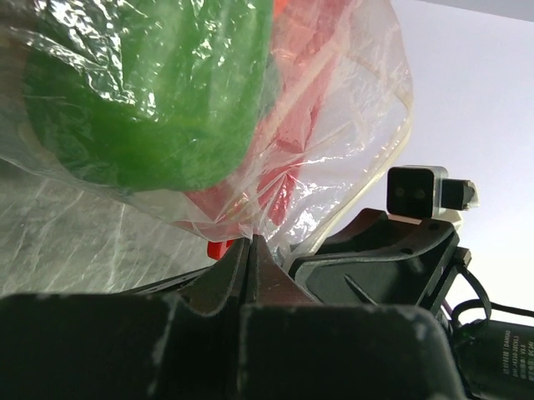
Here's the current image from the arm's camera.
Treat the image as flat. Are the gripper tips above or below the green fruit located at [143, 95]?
below
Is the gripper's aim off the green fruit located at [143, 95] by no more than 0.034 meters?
no
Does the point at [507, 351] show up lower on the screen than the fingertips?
yes
